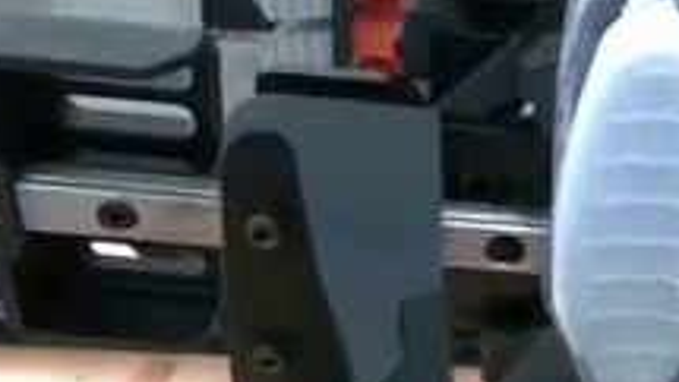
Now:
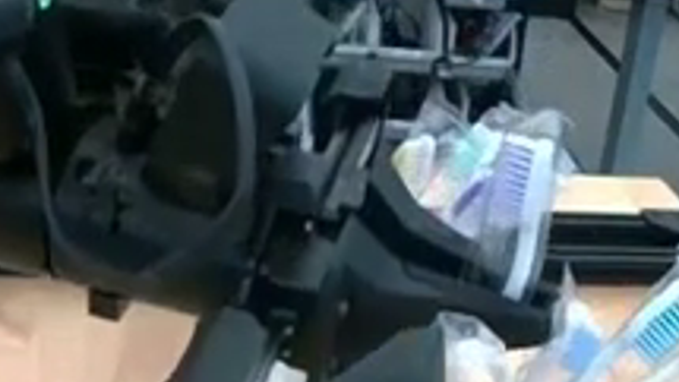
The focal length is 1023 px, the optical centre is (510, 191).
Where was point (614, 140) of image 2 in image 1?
out of view
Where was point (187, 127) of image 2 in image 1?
moved
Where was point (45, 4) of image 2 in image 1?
moved
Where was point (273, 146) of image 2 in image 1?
moved
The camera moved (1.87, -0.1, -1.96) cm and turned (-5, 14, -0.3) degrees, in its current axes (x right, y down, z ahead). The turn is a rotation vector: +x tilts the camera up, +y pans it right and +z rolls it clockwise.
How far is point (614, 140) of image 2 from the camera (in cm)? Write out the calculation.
Same point in image 1: out of view, so can't triangulate
Estimated depth ≈ 285.6 cm
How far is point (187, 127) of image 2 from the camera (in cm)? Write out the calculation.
Same point in image 1: it moved, so can't triangulate
Estimated depth ≈ 27.6 cm
